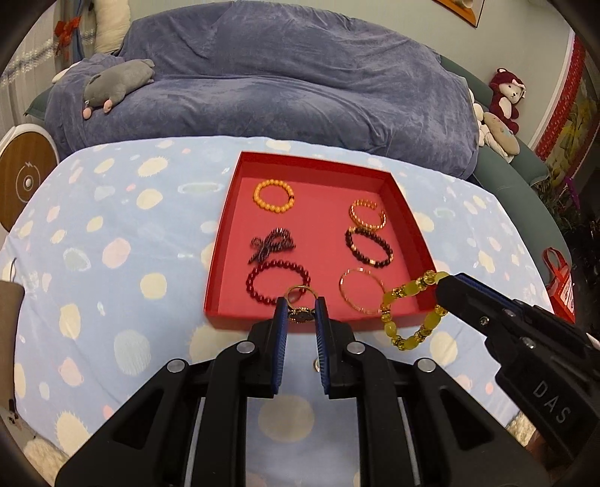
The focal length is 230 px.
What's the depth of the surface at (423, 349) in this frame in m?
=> 0.222 m
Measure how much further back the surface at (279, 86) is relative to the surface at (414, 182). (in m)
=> 0.383 m
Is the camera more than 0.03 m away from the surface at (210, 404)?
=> yes
